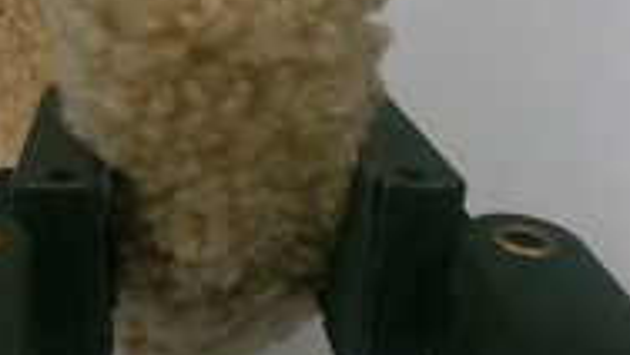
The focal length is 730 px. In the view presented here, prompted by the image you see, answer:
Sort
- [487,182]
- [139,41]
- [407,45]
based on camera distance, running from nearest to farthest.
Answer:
[139,41], [487,182], [407,45]

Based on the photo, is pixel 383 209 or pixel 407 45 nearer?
pixel 383 209

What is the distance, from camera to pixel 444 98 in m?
0.182

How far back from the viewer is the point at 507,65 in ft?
0.615

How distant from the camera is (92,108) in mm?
81

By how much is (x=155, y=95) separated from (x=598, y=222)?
0.371 feet

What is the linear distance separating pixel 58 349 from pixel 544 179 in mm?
119

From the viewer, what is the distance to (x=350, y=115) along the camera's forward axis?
0.289 feet

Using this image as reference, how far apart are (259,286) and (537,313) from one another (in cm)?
3.5

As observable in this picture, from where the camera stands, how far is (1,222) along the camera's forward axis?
0.074m

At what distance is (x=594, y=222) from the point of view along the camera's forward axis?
0.534ft

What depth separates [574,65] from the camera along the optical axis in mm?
187

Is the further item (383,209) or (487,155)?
(487,155)

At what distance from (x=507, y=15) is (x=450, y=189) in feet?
0.408

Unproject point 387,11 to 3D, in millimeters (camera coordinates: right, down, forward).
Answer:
(18, -44, 199)

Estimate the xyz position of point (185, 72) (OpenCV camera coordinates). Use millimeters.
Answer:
(-14, -12, 78)

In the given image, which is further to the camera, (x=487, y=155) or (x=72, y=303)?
(x=487, y=155)

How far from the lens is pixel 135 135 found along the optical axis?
0.265ft

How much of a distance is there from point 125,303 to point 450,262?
0.132 feet

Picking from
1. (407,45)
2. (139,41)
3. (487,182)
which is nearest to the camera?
(139,41)

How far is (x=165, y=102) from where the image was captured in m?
0.079

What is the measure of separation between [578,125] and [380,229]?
10.6cm

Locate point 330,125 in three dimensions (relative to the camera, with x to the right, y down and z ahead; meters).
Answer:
(0.001, -0.006, 0.088)
